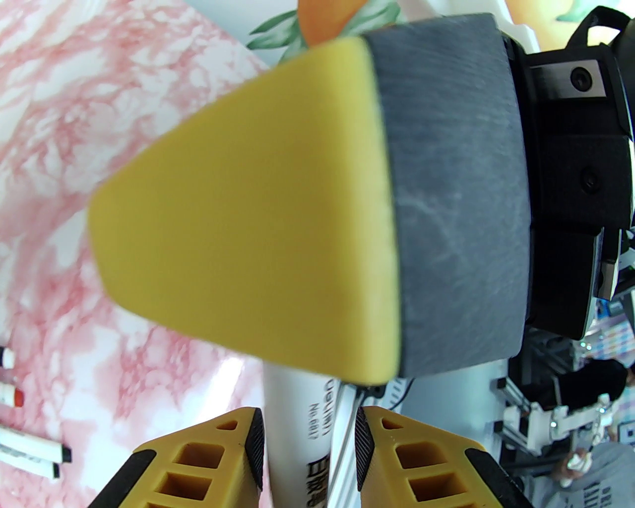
Input: In the wrist camera, up or down from the end effector centerline, how far is the white marker at <298, 397>? Use a full sentence.
Output: Seen from the wrist camera, the white marker at <298, 397> sits off the gripper axis vertically, at 0.025 m up.
